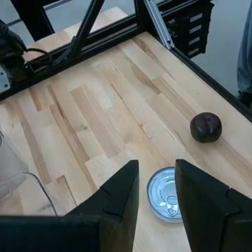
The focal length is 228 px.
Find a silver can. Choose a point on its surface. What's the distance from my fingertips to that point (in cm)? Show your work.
Where the fingertips would meet: pixel (158, 167), depth ≈ 11.0 cm
Silver can: pixel (168, 203), depth ≈ 34.9 cm
Ahead = object depth - fingertip depth = 34.9 - 11.0 = 23.9 cm
Right of the fingertips ≈ 3.8 cm
Down from the fingertips ≈ 9.8 cm
Total distance = √(ahead² + right² + down²) = √(23.9² + 3.8² + 9.8²) = 26.1 cm
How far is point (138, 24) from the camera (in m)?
0.639
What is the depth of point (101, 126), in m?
0.483
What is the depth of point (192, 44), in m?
0.772
